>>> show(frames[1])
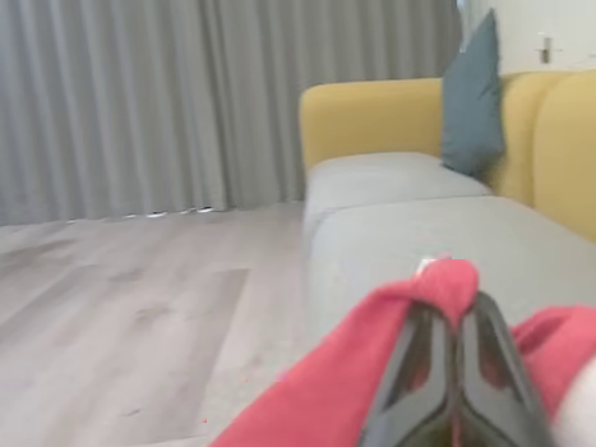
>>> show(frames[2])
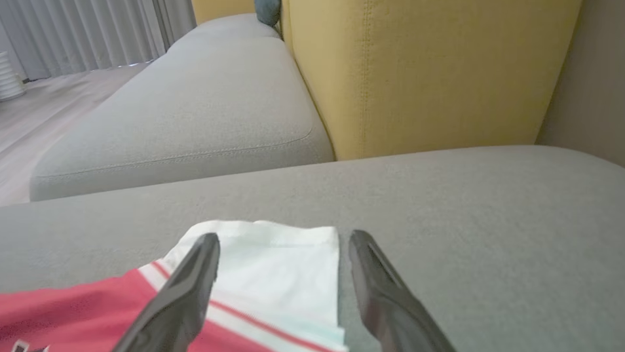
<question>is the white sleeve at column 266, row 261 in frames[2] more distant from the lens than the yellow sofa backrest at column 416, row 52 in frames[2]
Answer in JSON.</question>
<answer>{"value": false}</answer>
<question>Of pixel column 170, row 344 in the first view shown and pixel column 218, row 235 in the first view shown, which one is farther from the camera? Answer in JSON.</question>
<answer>{"value": "pixel column 218, row 235 in the first view shown"}</answer>
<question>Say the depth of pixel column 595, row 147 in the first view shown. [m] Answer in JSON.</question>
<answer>{"value_m": 1.23}</answer>
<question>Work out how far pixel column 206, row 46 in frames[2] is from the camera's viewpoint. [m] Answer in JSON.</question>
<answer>{"value_m": 1.33}</answer>
